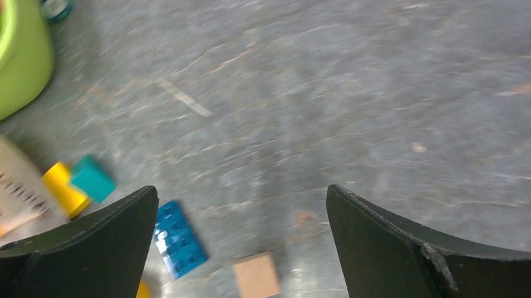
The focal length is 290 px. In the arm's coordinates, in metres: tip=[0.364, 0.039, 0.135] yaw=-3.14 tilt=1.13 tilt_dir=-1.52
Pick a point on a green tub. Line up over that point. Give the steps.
Green tub: at (11, 79)
Going straight down, the gripper lands at: (255, 208)
Gap right in the image ≈ -0.216 m
Gap up in the image ≈ 0.110 m
Image right, in the arm's axes = (cos(yaw), sin(yaw)) = (cos(-3.14), sin(-3.14)) = (-1.000, -0.002)
Image up, in the arm's axes = (-sin(yaw), cos(yaw)) = (0.002, -1.000)
Move = gap right × image right + gap up × image up = -0.216 × (-1.000, -0.002) + 0.110 × (0.002, -1.000) = (0.216, -0.110) m
Goal = tip + move = (0.364, 0.039) + (0.216, -0.110) = (0.580, -0.071) m
Length of the move = √(0.216² + (-0.110)²) = 0.242 m
Lined up to begin with (within 0.02 m)? 0.242 ≥ 0.02, so no
